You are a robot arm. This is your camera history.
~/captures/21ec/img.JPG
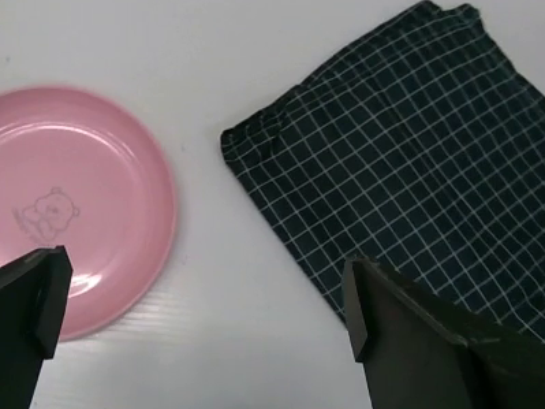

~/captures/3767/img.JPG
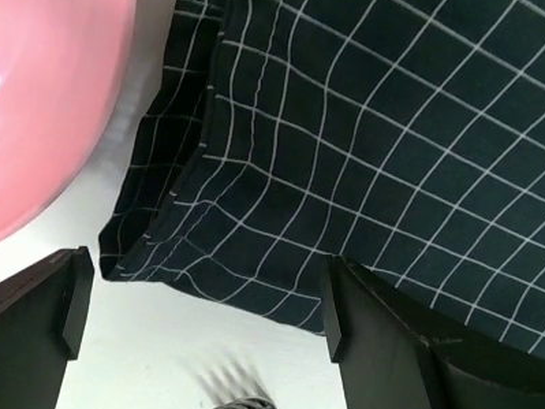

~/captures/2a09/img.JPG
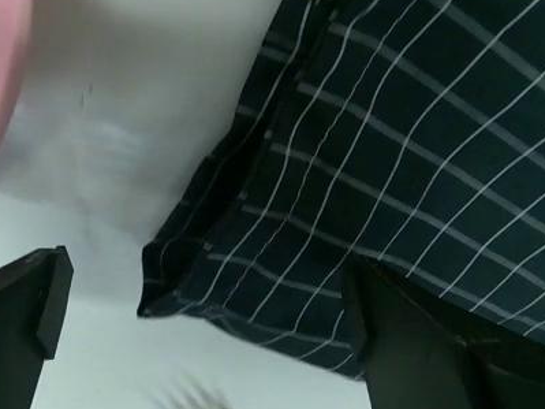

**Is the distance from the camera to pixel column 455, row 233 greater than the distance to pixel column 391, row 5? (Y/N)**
Y

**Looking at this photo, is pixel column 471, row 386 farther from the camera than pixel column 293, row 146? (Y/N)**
N

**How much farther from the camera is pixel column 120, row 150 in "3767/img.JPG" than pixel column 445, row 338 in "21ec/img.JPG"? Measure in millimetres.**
88 mm

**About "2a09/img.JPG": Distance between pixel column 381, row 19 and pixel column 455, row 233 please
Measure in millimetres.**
76 mm

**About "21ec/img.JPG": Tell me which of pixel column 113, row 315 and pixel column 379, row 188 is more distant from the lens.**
Pixel column 379, row 188

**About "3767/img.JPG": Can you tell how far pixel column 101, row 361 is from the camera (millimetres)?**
238 mm

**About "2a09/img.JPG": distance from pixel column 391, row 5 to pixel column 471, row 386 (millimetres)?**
87 mm

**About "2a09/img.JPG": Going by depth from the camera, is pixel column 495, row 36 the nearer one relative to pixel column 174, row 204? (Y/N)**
Y

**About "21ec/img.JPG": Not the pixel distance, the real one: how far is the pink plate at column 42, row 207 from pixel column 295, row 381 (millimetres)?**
244 mm

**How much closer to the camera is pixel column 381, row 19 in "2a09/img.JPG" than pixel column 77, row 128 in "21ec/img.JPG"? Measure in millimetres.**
304 mm

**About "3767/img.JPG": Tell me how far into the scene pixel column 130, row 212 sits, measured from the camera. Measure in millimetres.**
170 mm

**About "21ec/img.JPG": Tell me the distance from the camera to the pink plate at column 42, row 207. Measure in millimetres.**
412 mm

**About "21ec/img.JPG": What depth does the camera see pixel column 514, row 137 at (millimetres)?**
530 mm

